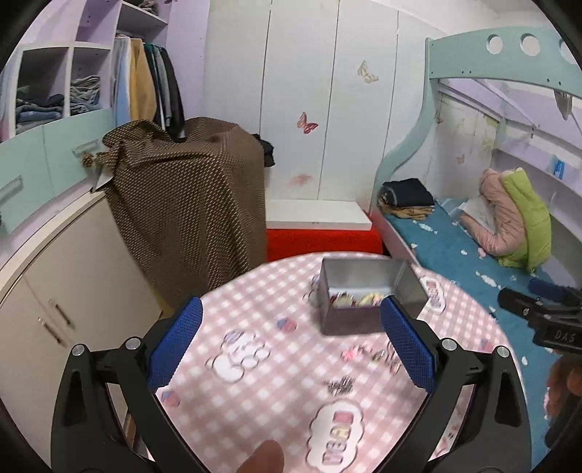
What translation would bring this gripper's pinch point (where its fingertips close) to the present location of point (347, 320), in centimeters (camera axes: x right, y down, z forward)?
(7.0, 7.2, 12.9)

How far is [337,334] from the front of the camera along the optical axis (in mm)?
278

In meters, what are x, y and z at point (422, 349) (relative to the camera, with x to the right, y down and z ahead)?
(0.048, 0.042, 0.064)

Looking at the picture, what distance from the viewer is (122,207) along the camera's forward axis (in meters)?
0.64

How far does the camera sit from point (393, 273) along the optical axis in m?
0.34

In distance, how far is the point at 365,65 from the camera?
3.266 ft

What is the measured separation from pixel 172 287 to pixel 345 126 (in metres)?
1.26

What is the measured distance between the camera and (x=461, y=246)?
98.8cm

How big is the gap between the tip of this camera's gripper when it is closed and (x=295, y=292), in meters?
0.23

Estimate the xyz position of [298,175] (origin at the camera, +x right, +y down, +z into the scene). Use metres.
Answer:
(0.046, -0.365, 1.369)

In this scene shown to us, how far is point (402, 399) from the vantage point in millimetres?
191

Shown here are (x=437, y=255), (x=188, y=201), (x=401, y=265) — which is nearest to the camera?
(x=401, y=265)

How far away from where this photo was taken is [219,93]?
1.06 metres

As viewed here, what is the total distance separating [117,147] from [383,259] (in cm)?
83.8

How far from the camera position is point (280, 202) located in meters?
1.39

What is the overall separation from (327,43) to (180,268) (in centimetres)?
138.4

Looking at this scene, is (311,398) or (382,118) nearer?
(311,398)

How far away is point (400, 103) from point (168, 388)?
1604 mm

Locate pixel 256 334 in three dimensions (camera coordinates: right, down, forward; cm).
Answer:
(-4.8, 13.5, 27.9)

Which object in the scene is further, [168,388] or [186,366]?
[186,366]

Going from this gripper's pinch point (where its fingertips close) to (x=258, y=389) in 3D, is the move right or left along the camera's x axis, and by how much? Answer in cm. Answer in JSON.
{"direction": "left", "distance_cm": 3.8}

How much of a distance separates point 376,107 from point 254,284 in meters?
1.29

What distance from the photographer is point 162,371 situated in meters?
0.06

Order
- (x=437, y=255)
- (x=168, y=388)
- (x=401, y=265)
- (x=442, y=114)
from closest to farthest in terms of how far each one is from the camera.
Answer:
(x=168, y=388), (x=401, y=265), (x=437, y=255), (x=442, y=114)

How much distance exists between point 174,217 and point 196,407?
0.59 meters

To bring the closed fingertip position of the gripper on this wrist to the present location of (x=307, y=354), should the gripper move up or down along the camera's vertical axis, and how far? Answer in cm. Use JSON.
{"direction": "down", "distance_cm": 11.8}
